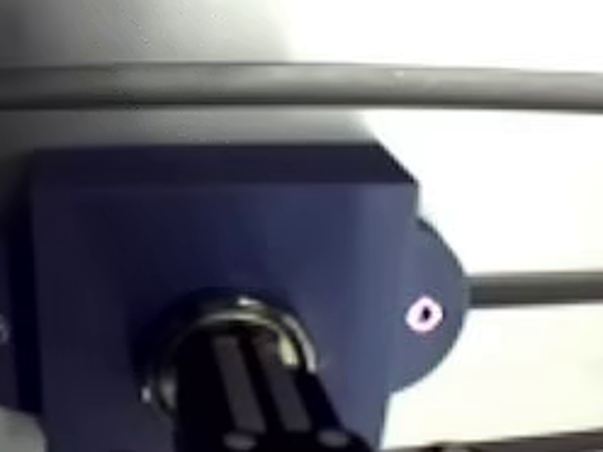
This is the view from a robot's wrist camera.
Looking from the camera, how much further away is pixel (540, 365) than pixel (10, 404)? Report lengths in centimetres. Answer in JSON.
=> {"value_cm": 4.4}
Which object, pixel (103, 30) or pixel (451, 356), has more distance to the camera? Answer in JSON.
=> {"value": "pixel (451, 356)"}
Estimate depth: pixel (98, 6). Report lengths in centimetres. Answer in JSON.
=> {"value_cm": 17.7}
